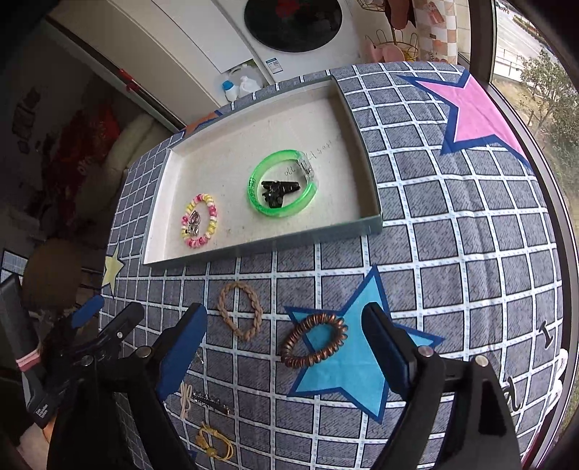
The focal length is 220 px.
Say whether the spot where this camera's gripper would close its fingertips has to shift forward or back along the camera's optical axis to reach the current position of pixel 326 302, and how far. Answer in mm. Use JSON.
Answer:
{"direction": "forward", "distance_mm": 56}

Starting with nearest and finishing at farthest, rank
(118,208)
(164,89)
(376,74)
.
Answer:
(376,74)
(118,208)
(164,89)

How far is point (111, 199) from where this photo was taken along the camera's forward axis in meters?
1.028

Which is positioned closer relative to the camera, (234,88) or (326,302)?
(326,302)

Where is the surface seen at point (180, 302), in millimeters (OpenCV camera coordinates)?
(-131, 71, 256)

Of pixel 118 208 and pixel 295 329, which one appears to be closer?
pixel 295 329

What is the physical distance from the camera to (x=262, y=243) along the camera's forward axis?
19.3cm

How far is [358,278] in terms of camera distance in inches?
7.10

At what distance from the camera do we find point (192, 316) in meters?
0.096

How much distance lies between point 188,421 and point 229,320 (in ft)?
0.551

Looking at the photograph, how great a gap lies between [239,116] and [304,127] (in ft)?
0.352

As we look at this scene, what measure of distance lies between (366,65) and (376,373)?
398mm

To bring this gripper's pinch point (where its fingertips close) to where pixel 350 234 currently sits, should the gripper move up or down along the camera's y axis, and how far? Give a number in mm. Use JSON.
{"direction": "up", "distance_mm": 47}

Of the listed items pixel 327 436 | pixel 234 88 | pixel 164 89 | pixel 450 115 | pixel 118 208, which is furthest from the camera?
pixel 234 88

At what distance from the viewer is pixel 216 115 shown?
343 mm

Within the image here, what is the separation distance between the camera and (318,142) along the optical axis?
233mm

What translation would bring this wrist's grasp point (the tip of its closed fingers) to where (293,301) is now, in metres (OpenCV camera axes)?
(0.008, 0.013, 0.069)

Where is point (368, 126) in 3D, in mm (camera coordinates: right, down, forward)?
(98, -138, 216)

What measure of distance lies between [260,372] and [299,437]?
8.0 centimetres

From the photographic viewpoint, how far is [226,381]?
200 millimetres

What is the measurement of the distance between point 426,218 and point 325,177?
4.22 inches

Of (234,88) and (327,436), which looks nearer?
(327,436)

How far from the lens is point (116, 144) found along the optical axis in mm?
865

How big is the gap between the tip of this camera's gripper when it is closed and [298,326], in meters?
0.059

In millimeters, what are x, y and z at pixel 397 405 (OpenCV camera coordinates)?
(95, 132, 132)

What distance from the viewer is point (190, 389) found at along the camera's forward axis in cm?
21.4

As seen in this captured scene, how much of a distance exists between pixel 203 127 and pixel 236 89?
1071mm
